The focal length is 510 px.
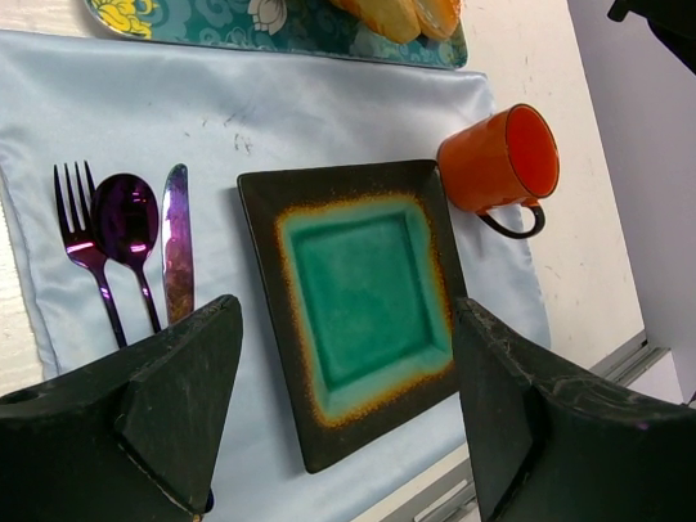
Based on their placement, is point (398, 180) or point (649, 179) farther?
point (649, 179)

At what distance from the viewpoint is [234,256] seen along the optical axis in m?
0.35

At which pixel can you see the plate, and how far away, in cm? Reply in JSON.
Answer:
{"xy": [362, 304], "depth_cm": 40.6}

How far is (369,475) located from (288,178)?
0.776 feet

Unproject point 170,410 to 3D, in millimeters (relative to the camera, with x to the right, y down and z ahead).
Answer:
(-34, 28, 97)

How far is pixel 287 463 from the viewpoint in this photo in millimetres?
355

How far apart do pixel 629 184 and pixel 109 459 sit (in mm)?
869

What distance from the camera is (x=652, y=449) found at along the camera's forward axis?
4.6 centimetres

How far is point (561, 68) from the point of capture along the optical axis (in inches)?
27.59

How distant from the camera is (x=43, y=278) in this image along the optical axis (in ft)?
0.91

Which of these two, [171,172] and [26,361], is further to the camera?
[171,172]

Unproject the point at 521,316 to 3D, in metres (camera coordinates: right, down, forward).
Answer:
(0.190, 0.061, 0.546)

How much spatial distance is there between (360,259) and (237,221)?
0.350 feet

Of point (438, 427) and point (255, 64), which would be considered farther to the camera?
point (438, 427)

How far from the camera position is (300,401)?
345 mm

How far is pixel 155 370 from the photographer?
0.297ft

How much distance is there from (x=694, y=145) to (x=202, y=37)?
701 mm

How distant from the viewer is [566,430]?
0.213 feet
